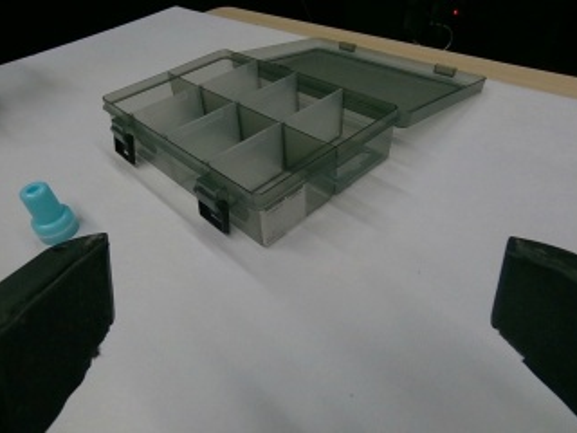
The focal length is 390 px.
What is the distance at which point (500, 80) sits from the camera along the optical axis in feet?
1.24

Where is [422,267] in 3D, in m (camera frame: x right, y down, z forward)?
(0.072, 0.028, 0.218)

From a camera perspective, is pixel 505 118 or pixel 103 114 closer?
pixel 505 118

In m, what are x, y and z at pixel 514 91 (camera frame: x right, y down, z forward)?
(0.196, -0.109, 0.352)

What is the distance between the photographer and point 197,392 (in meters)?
0.17

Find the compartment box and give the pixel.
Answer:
(256, 136)

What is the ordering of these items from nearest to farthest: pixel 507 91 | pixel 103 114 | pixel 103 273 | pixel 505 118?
pixel 103 273 < pixel 505 118 < pixel 507 91 < pixel 103 114

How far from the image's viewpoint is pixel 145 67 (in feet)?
1.53

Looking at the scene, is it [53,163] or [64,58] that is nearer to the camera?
[53,163]

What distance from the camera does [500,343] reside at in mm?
183

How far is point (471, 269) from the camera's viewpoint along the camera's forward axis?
0.21 metres

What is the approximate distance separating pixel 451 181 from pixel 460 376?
0.455 ft

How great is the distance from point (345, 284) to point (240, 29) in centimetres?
45.4

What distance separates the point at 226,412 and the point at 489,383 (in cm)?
11.2

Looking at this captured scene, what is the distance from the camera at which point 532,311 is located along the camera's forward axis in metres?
0.08

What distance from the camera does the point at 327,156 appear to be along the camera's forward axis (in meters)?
0.23

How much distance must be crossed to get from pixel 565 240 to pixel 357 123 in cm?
15.0

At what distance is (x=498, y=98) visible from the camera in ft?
1.14
